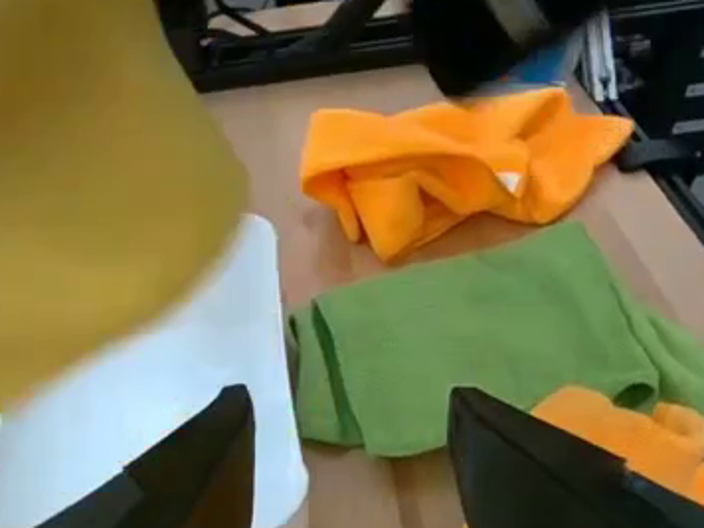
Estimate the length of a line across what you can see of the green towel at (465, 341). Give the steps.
Real span ≈ 22.2 cm
Opposite edges: (300, 356), (672, 323)
Span in the image = √((672 - 300)² + (356 - 323)²) = 373 px
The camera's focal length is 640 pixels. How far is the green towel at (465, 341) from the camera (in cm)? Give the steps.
Depth = focal length · real span / span in the image = 640 · 22.2 / 373 = 38.1 cm
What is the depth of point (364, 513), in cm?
33.0
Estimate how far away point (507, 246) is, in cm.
43.7
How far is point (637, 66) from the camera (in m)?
0.67
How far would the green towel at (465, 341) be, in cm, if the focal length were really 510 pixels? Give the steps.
Depth = focal length · real span / span in the image = 510 · 22.2 / 373 = 30.4 cm
